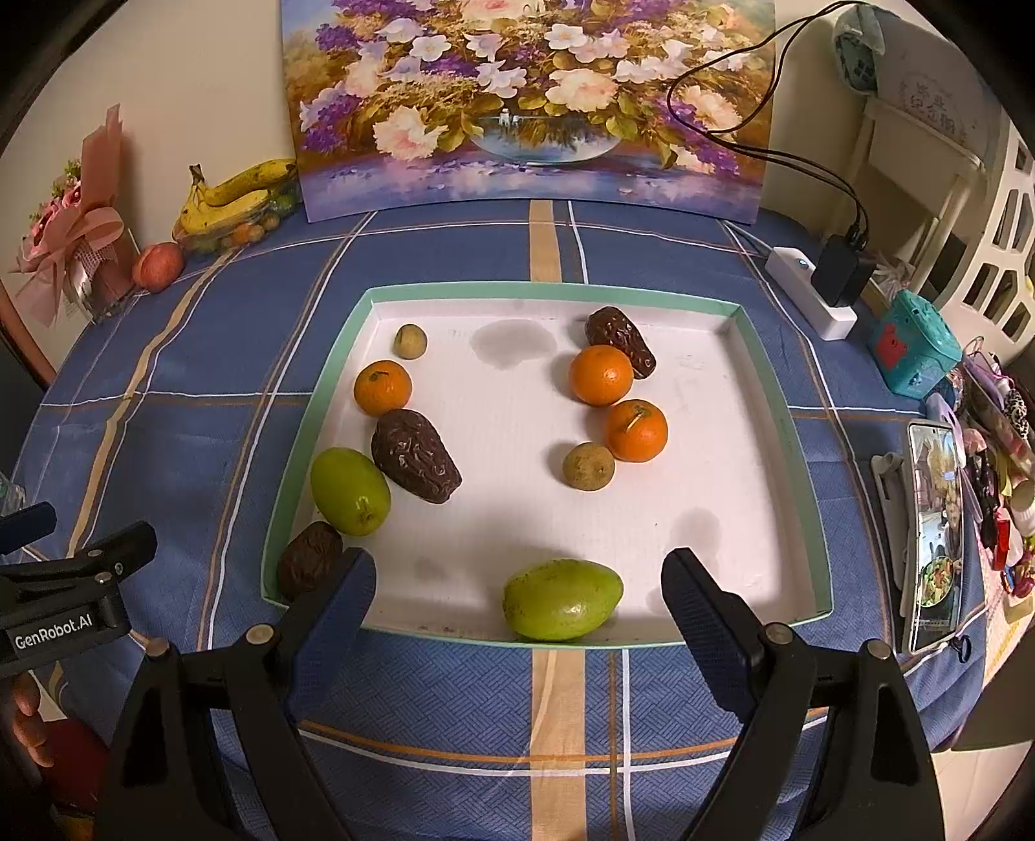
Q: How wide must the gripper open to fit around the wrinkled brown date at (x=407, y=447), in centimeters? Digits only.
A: 3.4
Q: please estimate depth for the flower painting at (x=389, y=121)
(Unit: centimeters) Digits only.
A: 32.2
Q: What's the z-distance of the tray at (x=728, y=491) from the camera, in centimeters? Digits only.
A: 20.8
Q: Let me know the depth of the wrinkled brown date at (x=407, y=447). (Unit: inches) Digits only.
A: 7.7
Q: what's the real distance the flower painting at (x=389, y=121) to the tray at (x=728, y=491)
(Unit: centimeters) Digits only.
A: 48.9
